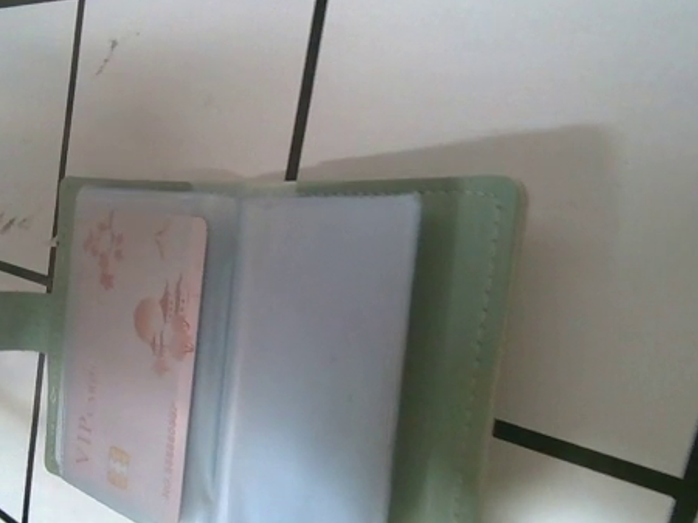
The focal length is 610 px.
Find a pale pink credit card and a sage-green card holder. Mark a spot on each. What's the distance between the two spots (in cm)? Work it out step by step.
Pale pink credit card: at (137, 261), depth ≈ 17.5 cm
Sage-green card holder: at (385, 415), depth ≈ 12.3 cm
Difference across the image ≈ 7.1 cm
Depth difference = 17.5 − 12.3 = 5.2 cm
Straight-line distance = √(difference across the image² + depth difference²) = √(7.1² + 5.2²) = 8.8 cm
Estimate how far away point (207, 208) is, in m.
0.16
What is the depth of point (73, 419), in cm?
19.9
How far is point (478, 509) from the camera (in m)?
0.13
